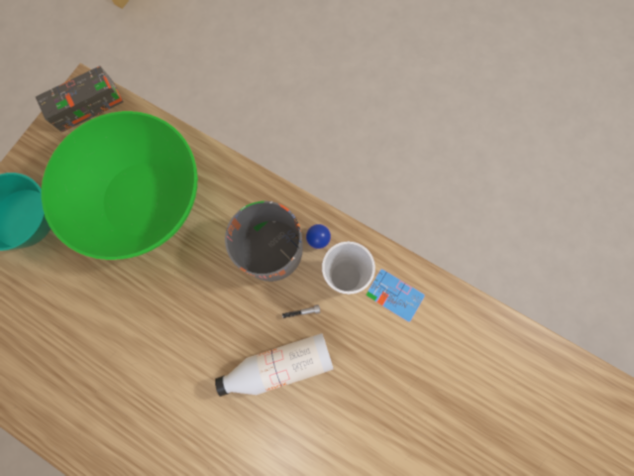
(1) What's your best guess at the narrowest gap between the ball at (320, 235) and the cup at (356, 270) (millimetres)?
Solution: 30 millimetres
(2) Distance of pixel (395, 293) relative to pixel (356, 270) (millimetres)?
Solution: 77 millimetres
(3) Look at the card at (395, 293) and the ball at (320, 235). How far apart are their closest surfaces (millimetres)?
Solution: 100 millimetres
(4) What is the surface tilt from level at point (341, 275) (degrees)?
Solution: 0 degrees
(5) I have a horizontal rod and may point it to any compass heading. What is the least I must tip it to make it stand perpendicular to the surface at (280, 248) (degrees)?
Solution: 90 degrees
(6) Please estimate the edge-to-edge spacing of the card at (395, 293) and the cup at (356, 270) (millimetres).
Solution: 17 millimetres
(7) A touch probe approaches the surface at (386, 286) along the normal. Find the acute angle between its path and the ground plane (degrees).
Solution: 90 degrees
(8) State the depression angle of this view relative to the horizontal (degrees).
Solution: 77 degrees
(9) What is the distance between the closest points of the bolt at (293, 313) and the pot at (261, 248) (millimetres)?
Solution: 56 millimetres
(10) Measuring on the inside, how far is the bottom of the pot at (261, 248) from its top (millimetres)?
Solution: 96 millimetres
